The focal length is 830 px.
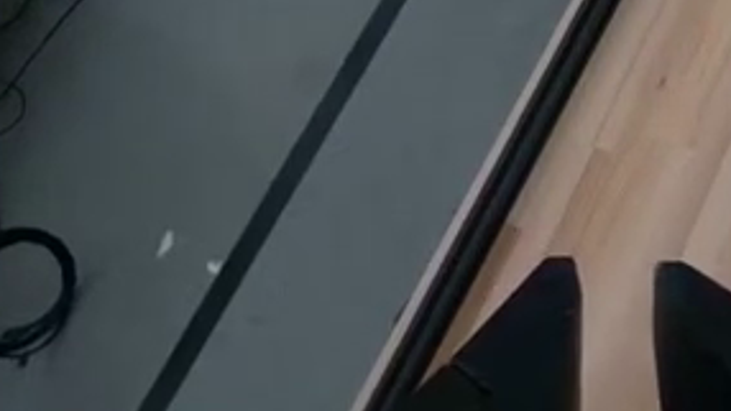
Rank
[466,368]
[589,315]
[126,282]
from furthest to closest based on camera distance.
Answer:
[126,282] → [589,315] → [466,368]

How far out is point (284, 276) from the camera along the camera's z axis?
182.9 cm

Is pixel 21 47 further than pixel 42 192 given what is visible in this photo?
Yes

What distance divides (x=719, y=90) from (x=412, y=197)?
1.197 metres

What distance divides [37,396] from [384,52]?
109.6cm

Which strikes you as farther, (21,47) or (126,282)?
(21,47)

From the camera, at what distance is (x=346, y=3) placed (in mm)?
2080

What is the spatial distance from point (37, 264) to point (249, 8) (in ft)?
2.667

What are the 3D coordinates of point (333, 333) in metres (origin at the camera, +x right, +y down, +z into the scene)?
(-0.054, 0.252, 1.706)

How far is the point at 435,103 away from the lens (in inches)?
71.14

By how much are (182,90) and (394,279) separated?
2.913 ft

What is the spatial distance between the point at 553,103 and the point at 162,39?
194.0 centimetres

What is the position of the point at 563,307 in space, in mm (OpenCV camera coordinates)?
(22, 11, 88)

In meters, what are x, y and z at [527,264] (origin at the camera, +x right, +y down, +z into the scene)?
(0.115, 0.042, 0.578)

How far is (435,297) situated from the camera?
0.593m

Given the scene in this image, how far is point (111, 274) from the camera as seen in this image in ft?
6.880

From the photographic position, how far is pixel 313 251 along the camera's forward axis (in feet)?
5.961

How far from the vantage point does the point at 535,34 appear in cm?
173.4

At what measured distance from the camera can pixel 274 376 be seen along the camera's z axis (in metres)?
1.739

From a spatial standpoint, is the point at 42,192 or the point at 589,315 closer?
the point at 589,315

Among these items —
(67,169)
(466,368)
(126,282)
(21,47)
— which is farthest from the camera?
(21,47)

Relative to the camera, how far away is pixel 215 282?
1921 mm

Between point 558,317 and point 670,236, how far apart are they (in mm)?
478
